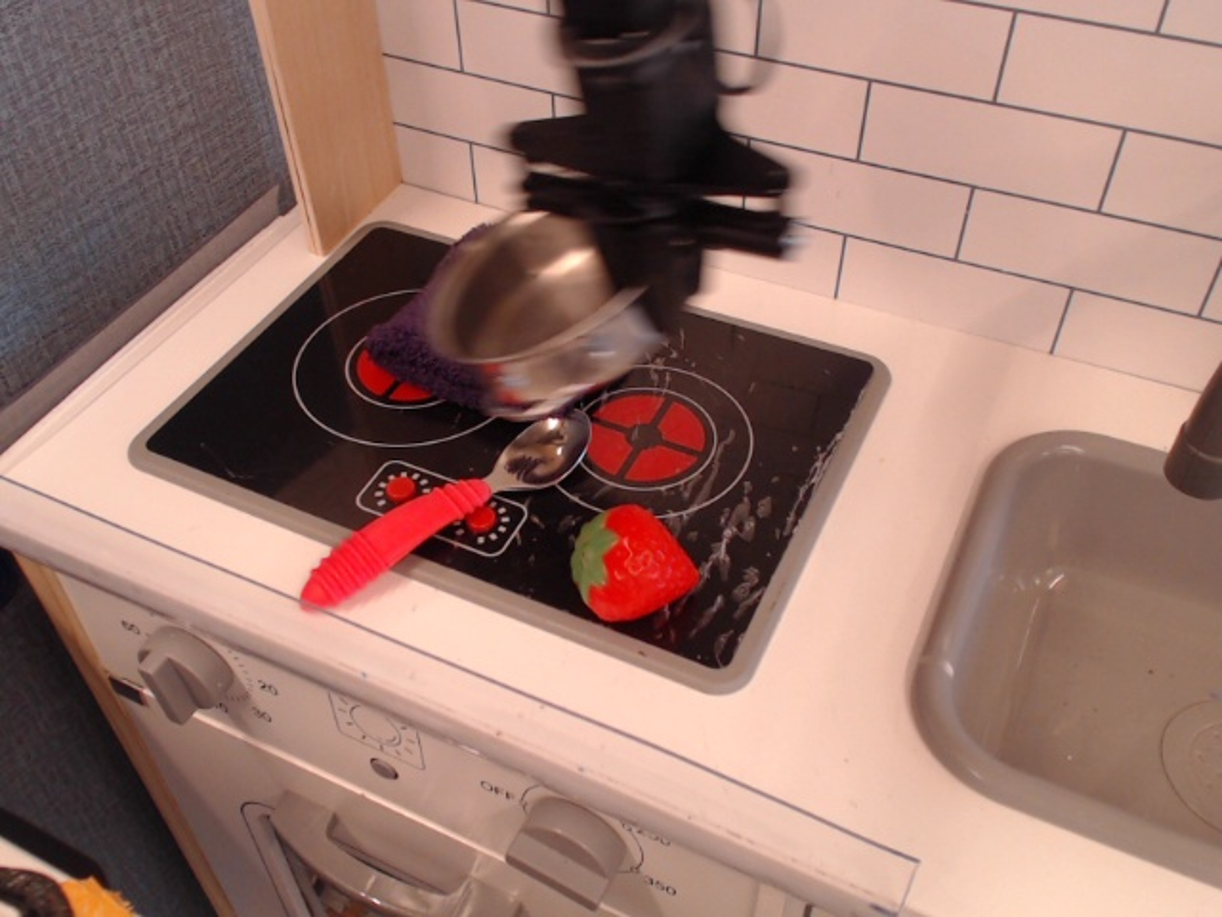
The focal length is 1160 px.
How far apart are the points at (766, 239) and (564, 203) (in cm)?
7.6
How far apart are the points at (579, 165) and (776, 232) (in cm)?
6.8
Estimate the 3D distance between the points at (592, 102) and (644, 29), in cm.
3.3
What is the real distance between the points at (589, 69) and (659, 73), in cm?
2.2
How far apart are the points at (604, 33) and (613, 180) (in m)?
0.052
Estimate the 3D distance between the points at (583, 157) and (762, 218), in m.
0.062
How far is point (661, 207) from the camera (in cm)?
38.8
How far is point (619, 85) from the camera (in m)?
0.346
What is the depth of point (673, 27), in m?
0.339
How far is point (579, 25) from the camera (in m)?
0.336
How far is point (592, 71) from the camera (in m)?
0.335
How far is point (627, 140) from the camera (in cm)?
36.1
